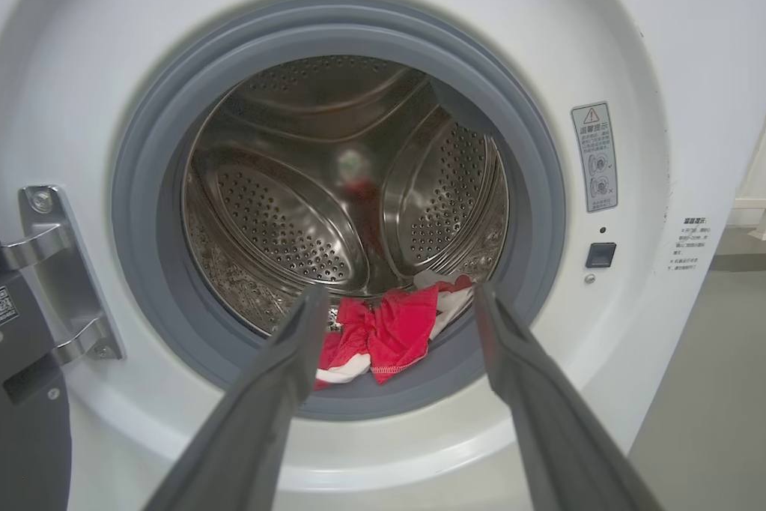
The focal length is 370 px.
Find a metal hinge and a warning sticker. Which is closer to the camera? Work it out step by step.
Metal hinge: pixel (55, 270), depth ≈ 24.4 cm
Warning sticker: pixel (594, 157), depth ≈ 27.1 cm
Depths: 24.4 < 27.1
Closer to the camera: metal hinge
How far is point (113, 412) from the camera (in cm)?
30.2
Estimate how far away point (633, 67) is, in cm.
23.6
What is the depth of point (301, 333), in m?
0.086
